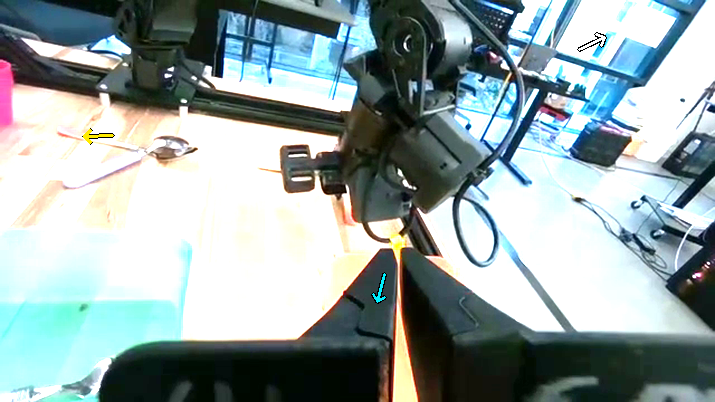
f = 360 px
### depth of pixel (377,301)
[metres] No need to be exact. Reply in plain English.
Its depth is about 0.07 meters.

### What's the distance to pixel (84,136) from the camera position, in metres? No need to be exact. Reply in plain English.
Roughly 0.46 meters.

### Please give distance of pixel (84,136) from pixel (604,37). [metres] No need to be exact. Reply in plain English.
My estimate is 5.38 meters.

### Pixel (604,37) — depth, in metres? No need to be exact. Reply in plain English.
Its depth is about 4.32 meters.

